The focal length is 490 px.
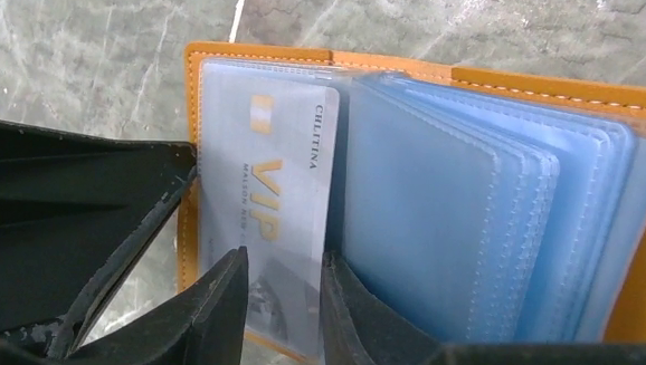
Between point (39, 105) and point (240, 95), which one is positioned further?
point (39, 105)

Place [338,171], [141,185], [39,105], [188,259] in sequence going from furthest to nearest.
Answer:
[39,105] > [188,259] > [141,185] > [338,171]

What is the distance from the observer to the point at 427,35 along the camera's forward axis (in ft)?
0.41

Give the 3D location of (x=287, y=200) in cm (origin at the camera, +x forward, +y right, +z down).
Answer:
(13.8, -1.0, 0.5)

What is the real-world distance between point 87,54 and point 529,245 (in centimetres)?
19.2

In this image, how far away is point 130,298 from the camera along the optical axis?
0.743ft

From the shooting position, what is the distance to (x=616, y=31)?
0.10 meters

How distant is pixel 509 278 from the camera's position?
9.9cm

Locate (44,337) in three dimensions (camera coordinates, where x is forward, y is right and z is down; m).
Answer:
(0.104, -0.062, 0.035)

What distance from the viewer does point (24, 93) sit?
0.24 metres

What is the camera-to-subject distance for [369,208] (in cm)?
12.2

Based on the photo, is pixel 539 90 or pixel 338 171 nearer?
pixel 539 90

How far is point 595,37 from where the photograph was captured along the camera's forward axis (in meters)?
0.11

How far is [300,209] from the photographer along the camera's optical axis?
5.36 inches

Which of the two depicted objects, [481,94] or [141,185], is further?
[141,185]

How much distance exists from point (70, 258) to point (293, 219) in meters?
0.06

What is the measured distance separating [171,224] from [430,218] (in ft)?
0.41

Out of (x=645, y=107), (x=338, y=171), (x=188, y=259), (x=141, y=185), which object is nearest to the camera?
(x=645, y=107)

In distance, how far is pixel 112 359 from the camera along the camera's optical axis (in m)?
0.07

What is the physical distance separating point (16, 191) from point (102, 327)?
147 millimetres

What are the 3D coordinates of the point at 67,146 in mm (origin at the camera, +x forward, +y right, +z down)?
(142, -77, -11)

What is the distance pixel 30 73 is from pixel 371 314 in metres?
0.23

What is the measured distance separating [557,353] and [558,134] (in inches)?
2.76
